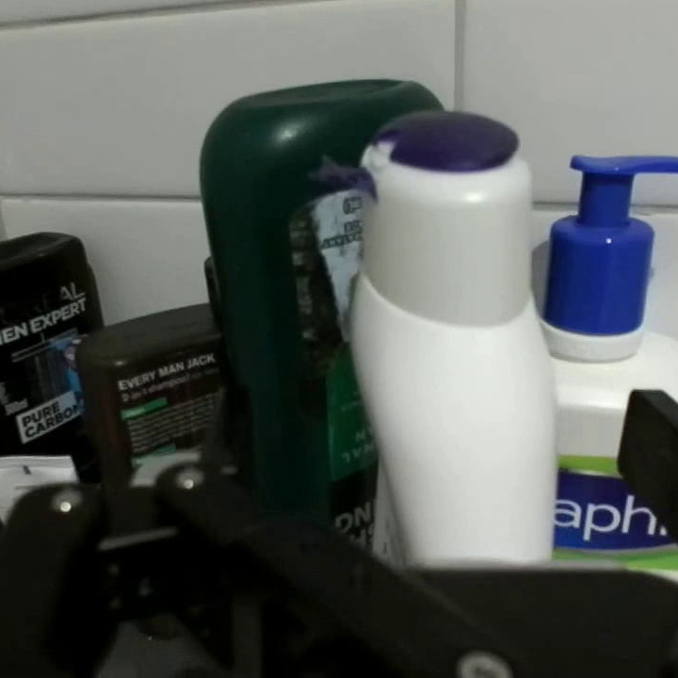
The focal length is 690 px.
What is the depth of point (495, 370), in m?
0.12
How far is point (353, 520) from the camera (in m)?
0.25
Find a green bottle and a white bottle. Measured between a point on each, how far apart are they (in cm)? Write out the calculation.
Green bottle: at (284, 219), depth: about 19.4 cm
White bottle: at (451, 361), depth: about 12.3 cm
Difference in the image plane: about 5.0 cm
Depth difference = 19.4 - 12.3 = 7.1 cm
Straight-line distance = sqrt(difference in the image plane^2 + depth difference^2) = sqrt(5.0^2 + 7.1^2) = 8.7 cm
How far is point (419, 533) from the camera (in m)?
0.14
